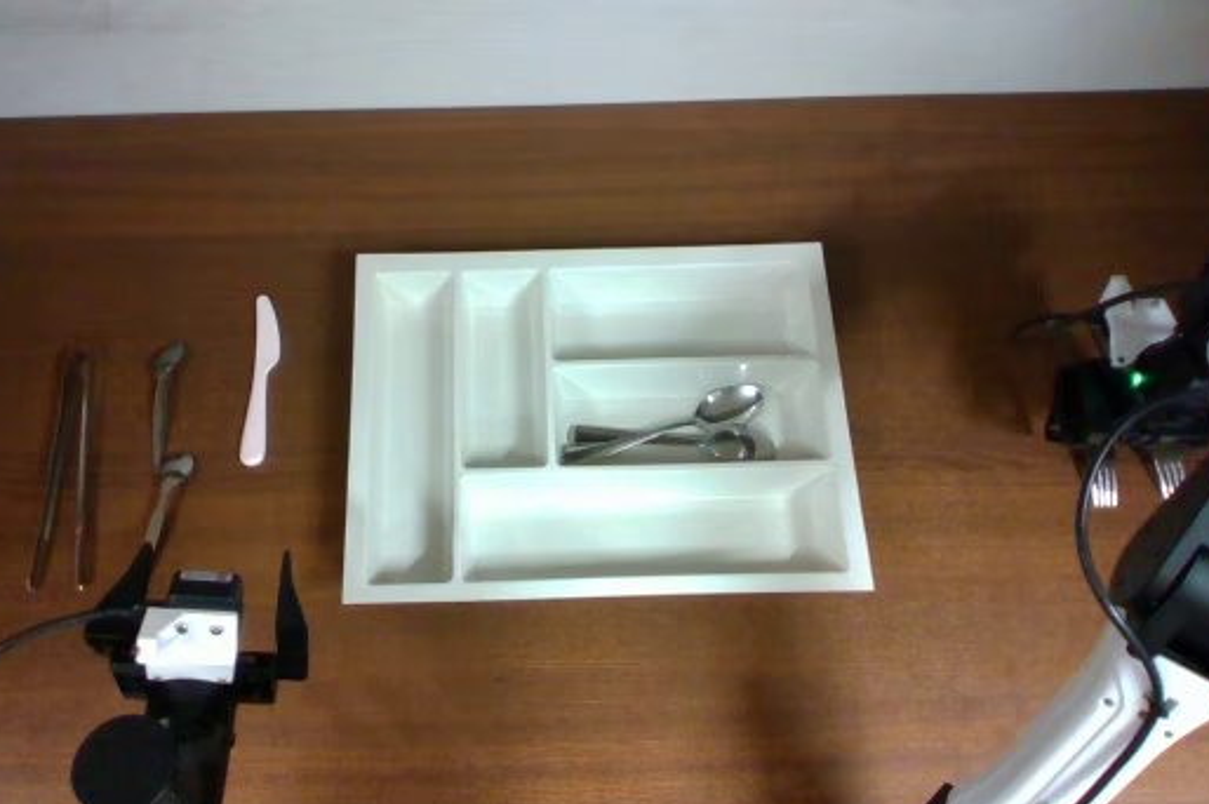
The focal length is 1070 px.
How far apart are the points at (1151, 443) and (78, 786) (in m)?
0.818
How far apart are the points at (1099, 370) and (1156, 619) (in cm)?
36.9
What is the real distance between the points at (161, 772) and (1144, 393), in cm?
74.2
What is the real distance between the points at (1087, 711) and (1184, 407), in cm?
32.6
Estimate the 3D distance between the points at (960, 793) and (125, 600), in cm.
56.1
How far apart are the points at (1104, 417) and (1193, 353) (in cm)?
10.5
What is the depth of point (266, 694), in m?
0.733
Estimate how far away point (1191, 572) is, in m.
0.544
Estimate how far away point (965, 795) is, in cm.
68.9
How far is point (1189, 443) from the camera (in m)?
0.860
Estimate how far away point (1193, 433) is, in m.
0.851
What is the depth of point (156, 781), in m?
0.582
